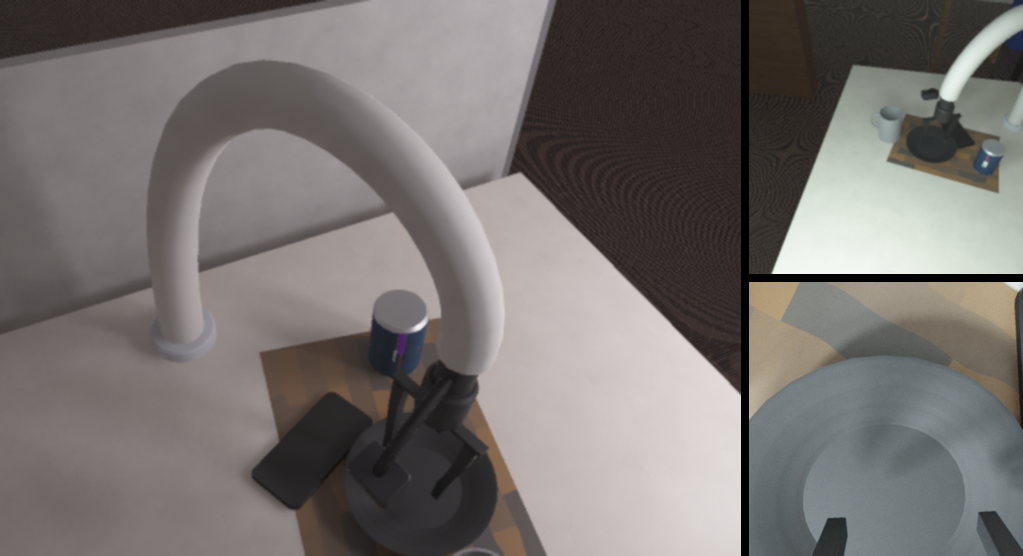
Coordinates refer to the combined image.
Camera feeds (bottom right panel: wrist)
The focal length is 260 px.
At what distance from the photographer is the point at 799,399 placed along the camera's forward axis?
0.14 metres

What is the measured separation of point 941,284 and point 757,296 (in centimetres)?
10.2

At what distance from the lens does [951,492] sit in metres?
0.17

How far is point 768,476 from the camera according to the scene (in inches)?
6.03

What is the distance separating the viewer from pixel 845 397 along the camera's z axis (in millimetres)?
144

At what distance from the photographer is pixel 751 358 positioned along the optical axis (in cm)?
15.2

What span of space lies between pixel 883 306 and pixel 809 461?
4.00 inches

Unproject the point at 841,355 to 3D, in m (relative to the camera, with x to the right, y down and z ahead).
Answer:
(-0.026, -0.037, 0.153)

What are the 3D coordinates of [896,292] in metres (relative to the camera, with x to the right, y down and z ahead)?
(0.006, -0.072, 0.147)

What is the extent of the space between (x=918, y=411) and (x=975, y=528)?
0.298 ft

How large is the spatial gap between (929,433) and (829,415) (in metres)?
0.06

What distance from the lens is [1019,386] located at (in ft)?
0.52

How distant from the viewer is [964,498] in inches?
6.74

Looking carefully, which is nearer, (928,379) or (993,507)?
(928,379)

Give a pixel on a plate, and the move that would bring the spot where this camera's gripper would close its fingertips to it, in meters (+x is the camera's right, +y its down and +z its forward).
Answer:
(878, 464), offset (-0.019, -0.029, 0.023)

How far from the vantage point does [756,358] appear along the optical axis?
0.15m
